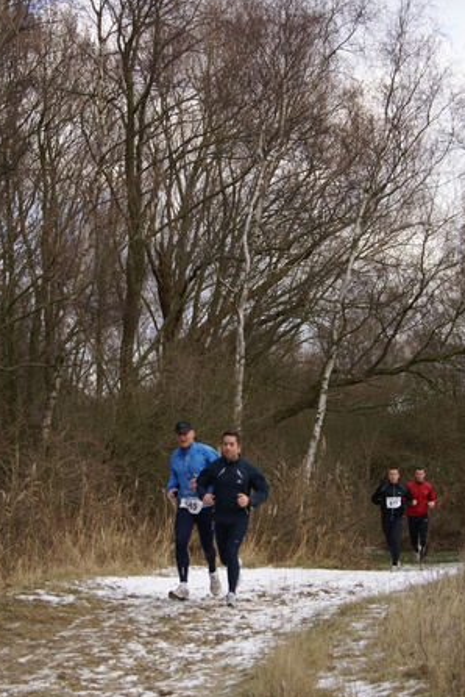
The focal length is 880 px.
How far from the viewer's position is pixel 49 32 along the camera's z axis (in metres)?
16.1

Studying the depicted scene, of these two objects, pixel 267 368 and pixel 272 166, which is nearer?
pixel 272 166

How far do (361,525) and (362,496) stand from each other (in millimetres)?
2190

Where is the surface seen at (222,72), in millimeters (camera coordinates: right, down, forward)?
(-212, -5622, 18349)

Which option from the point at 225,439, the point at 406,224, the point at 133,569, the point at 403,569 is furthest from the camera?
the point at 406,224

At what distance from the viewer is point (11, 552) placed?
9.72 meters

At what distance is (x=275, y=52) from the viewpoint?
18.2 m

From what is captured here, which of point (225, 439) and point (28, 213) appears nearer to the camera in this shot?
point (225, 439)

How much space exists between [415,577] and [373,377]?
11.7 meters

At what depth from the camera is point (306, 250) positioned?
2112cm

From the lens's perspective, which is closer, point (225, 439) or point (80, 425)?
point (225, 439)

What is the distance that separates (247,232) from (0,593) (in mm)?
11379

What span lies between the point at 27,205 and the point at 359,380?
9.66m

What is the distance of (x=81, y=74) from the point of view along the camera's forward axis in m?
17.1

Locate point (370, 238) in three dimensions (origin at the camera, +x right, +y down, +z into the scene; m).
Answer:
(3.27, -2.60, 21.17)

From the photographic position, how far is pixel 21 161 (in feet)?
55.8

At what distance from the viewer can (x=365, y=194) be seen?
20.2 metres

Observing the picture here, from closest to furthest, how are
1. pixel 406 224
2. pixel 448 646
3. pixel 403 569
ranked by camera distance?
pixel 448 646 < pixel 403 569 < pixel 406 224

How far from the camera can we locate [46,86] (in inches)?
624

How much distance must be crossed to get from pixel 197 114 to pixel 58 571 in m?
13.3

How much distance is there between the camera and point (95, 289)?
17975 millimetres

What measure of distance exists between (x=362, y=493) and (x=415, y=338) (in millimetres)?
7233

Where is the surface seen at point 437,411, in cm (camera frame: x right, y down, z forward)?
(703, 217, 3035)
